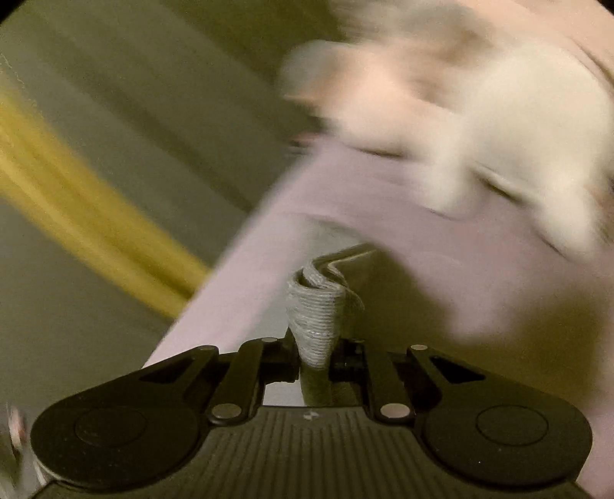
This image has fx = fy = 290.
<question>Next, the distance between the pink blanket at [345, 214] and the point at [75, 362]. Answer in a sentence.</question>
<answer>A straight line from the pink blanket at [345, 214] to the point at [75, 362] would be 67.9 in long.</answer>
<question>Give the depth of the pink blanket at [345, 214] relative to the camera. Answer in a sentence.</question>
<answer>The range from the camera to the pink blanket at [345, 214] is 14.9 in.</answer>
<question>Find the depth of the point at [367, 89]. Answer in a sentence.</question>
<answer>The picture puts the point at [367, 89] at a depth of 12.7 in.</answer>
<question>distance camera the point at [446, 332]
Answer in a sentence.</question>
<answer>Seen from the camera, the point at [446, 332] lies at a depth of 8.2 in.</answer>
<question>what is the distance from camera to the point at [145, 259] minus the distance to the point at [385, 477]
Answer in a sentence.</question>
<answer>The difference in camera distance, the point at [145, 259] minus the point at [385, 477], is 44.2 in.</answer>
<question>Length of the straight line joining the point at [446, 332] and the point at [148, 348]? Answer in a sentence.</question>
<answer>The direct distance between the point at [446, 332] and the point at [148, 348] works out to 61.2 in.</answer>
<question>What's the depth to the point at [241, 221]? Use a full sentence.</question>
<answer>The camera's distance to the point at [241, 221] comes out to 50.5 in.</answer>
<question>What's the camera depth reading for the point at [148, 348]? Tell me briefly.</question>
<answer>The depth of the point at [148, 348] is 52.3 in.</answer>
